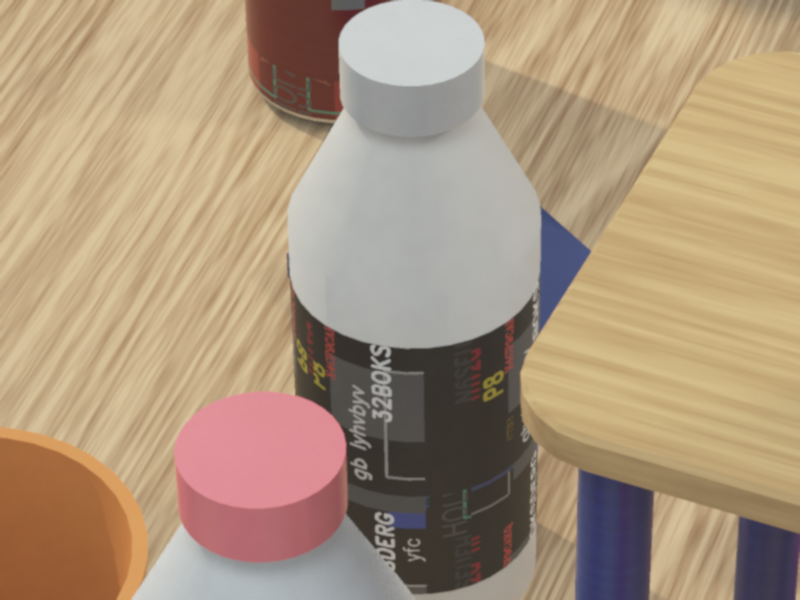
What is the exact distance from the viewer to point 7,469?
703mm

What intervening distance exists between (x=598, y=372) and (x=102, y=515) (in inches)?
6.08

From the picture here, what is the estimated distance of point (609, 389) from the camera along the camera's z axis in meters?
0.570

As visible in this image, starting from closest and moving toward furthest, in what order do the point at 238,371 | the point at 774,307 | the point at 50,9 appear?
the point at 774,307 → the point at 238,371 → the point at 50,9

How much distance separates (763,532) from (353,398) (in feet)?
0.335

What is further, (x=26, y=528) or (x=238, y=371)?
(x=238, y=371)

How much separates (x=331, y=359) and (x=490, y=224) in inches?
1.88

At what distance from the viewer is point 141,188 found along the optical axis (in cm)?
92.1

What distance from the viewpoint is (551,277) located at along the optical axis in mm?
879

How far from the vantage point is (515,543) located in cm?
78.9

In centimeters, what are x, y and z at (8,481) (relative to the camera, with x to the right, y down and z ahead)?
(-7.9, 3.7, 70.5)

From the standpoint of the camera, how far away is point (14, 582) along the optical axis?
0.719m

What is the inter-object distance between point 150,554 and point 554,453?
26.4cm

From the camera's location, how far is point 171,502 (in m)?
0.829

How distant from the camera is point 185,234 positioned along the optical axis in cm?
90.6

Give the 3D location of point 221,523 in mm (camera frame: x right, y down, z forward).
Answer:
(-31, 39, 603)

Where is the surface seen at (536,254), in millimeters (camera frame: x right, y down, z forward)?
(29, -10, 745)

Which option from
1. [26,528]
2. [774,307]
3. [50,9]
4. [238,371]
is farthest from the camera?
[50,9]

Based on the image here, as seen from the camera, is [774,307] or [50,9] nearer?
[774,307]

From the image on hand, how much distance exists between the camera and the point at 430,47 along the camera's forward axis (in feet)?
2.351

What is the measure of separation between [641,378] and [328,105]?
0.369 metres

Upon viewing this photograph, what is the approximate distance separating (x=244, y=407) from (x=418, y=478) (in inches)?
5.81
